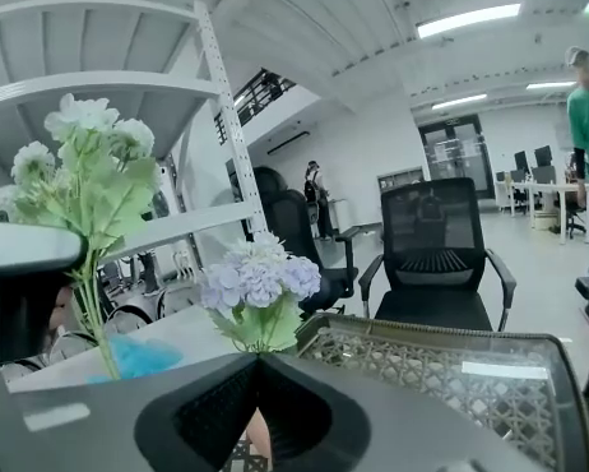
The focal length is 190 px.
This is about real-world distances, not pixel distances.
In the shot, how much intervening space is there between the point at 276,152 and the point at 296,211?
4220 millimetres

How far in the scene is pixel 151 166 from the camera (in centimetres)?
12.4

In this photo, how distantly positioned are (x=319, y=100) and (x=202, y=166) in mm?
2935

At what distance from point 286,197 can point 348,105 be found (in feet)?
11.21

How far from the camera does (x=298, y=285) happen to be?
180mm

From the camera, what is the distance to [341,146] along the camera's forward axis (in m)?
3.83

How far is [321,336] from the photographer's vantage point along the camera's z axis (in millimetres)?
467

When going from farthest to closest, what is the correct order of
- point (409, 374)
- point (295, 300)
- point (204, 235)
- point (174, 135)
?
point (204, 235), point (174, 135), point (409, 374), point (295, 300)

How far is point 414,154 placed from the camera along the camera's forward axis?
3.18 m

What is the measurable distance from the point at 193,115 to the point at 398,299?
4.015 feet

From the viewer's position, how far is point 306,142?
13.696 feet

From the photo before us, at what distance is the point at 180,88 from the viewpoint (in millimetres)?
443

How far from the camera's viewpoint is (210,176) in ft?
3.17

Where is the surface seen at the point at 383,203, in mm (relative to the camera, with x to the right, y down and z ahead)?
(476, -179, 1024)

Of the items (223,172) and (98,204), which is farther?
(223,172)

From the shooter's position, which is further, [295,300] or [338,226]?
[338,226]

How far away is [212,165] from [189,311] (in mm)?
795

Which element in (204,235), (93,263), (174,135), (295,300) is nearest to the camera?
(93,263)

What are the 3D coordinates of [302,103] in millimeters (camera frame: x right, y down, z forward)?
(203, -2283, 3103)

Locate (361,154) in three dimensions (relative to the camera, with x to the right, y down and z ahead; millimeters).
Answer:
(1312, -1571, 3666)

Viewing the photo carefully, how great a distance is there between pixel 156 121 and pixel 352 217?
150.91 inches

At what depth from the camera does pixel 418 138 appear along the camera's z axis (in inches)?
121.00

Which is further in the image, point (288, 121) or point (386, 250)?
point (288, 121)
